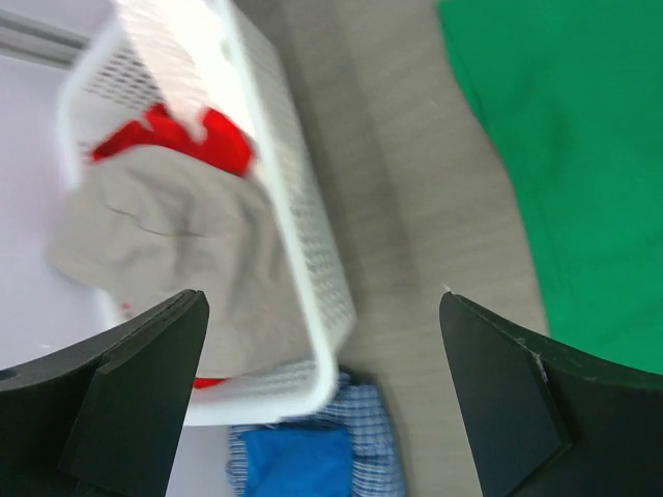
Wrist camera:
Operator: What's the depth of the spot at 591,408 in this frame?
[a] 0.065 m
[b] 0.016 m
[c] 0.033 m
[d] 0.131 m
Robot: [a]
Operator: What is the direct line distance between the spot at 420,303 and the spot at 320,50?
[a] 0.239 m
[b] 0.060 m
[c] 0.120 m
Robot: [a]
Operator: please estimate depth for the spot at 350,202
[a] 0.958 m
[b] 1.561 m
[c] 0.361 m
[d] 0.588 m
Robot: [c]
Operator: closer to camera: the spot at 168,456 or the spot at 106,464?
[a] the spot at 168,456
[b] the spot at 106,464
Robot: [b]
Operator: Which one is closer up, the spot at 320,50 or the spot at 231,229?
[a] the spot at 231,229
[b] the spot at 320,50
Robot: [a]
